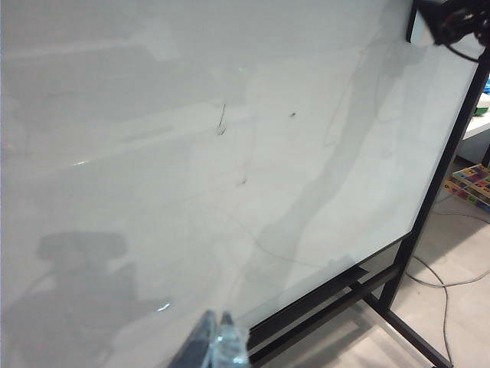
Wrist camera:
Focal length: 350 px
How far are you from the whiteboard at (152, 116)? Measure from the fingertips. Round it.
13 in
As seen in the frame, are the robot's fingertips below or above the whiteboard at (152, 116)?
below
